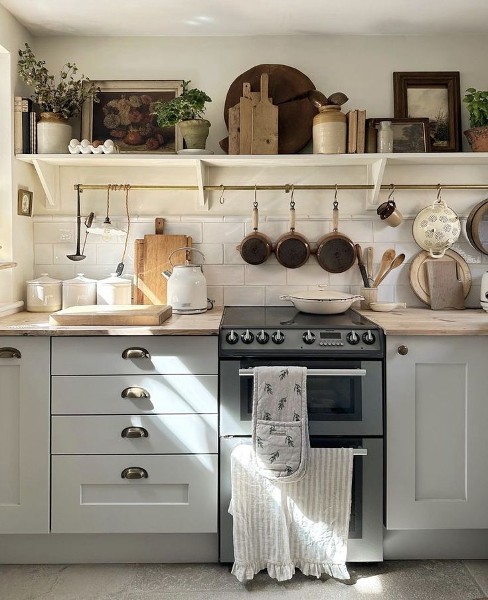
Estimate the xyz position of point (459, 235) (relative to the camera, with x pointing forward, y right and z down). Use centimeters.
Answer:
(278, 109, -32)

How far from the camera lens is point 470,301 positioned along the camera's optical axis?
281cm

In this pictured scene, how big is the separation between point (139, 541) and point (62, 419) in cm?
60

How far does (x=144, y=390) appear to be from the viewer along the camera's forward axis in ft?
7.17

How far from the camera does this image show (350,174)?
9.16 ft

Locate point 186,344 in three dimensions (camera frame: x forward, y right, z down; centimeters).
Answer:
(218, -23, 18)

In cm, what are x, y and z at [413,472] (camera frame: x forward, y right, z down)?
(219, 68, 69)

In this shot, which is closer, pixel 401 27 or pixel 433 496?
pixel 433 496

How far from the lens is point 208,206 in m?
2.81

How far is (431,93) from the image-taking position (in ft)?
9.07

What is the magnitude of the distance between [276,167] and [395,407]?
1.33 metres

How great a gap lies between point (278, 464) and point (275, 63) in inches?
77.2

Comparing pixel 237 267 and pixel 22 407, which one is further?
pixel 237 267

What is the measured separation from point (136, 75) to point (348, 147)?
1140mm

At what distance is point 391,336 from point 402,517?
731mm

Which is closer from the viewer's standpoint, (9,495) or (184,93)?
(9,495)

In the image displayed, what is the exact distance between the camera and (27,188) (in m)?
2.72

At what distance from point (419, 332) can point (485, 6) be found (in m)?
1.54

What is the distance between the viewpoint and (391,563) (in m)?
2.25

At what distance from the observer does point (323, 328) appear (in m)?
2.20

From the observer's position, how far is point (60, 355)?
2.18 m
